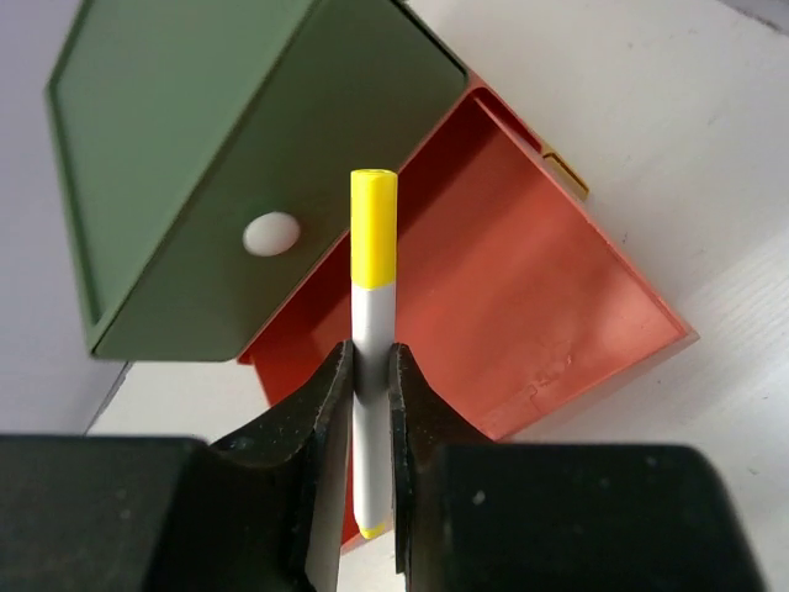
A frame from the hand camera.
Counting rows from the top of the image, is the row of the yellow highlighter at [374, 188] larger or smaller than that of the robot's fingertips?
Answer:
Smaller.
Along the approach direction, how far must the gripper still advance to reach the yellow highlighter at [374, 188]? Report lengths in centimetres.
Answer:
1.9 centimetres.
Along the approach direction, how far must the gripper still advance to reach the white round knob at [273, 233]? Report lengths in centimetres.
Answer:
5.8 centimetres.
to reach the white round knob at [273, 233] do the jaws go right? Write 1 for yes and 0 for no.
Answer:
0
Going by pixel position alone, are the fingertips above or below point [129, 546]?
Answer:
Above.
